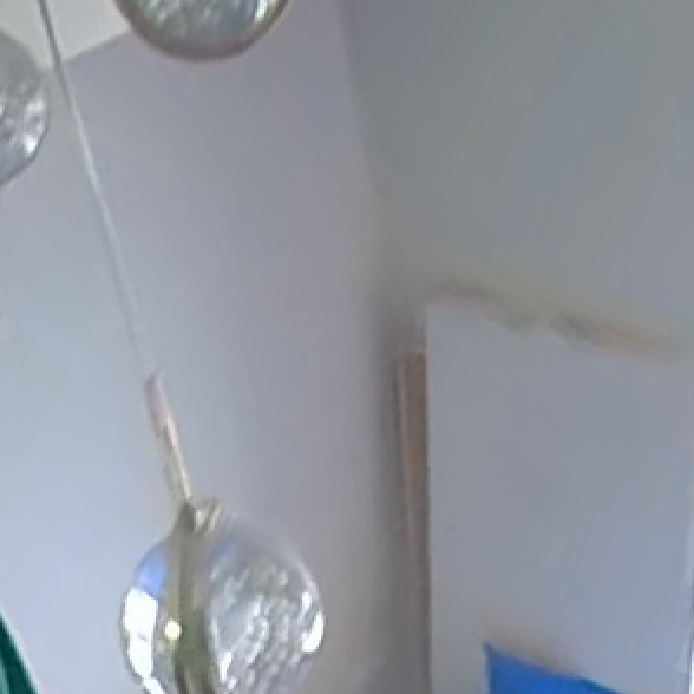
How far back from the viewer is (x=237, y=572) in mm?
695

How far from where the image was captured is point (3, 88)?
0.836 metres

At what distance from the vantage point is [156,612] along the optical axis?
2.185 feet

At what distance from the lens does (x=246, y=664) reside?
701mm

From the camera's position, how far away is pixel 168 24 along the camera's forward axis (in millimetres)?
894

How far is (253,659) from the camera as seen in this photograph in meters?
0.700

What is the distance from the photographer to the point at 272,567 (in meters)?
0.705
